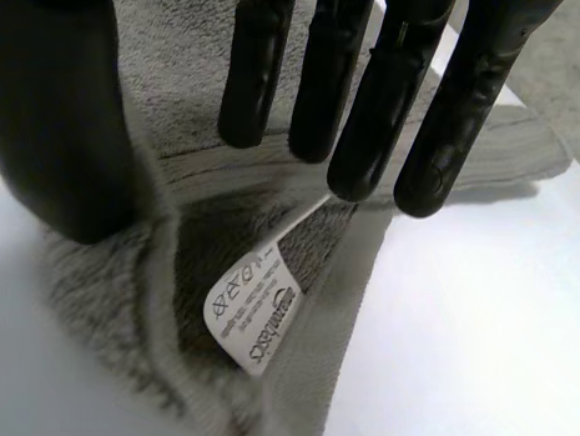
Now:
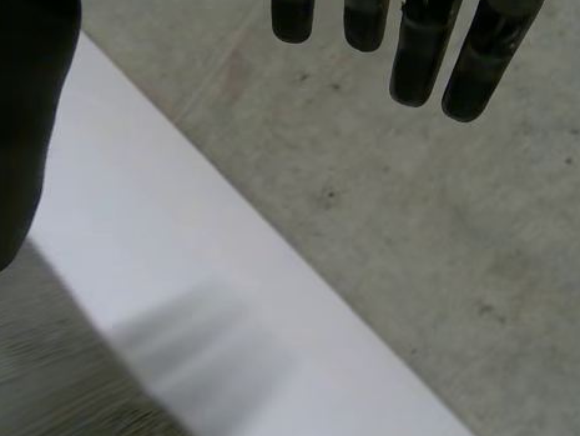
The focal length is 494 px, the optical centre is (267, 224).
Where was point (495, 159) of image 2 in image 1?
out of view
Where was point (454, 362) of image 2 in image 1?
out of view
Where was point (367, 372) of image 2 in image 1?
out of view
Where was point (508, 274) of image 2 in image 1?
out of view
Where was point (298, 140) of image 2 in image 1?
[567, 8]
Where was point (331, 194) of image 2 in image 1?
out of view
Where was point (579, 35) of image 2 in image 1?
out of view
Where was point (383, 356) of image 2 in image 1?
out of view
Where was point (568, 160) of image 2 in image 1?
out of view
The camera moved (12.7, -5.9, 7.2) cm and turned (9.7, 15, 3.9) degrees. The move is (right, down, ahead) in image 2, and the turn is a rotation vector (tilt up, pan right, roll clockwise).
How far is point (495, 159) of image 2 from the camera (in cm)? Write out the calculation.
Match in image 1: out of view, so can't triangulate
Estimated depth: about 48.6 cm
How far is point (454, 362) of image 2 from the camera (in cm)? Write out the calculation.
Match in image 1: out of view, so can't triangulate
Estimated depth: about 52.7 cm
